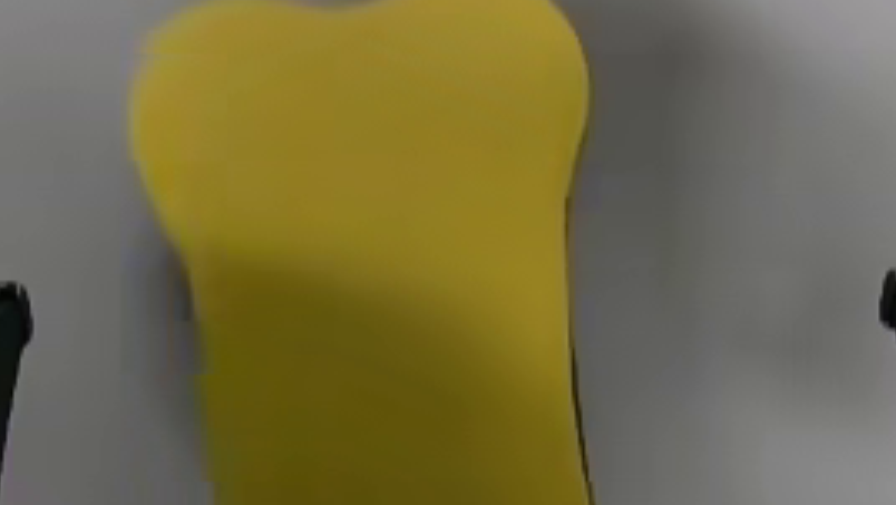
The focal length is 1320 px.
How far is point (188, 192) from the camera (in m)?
0.107
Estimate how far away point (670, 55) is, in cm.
12.2
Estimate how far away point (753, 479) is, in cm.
11.6
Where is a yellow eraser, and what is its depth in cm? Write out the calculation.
Position in the image: (392, 419)
Opposite edges: (209, 451), (578, 416)
Span in the image = √((578 − 209)² + (451 − 416)²) = 371 px
True span ≈ 3.0 cm
Distance = focal length × true span / span in the image = 1320 × 3.0 / 371 = 10.7 cm
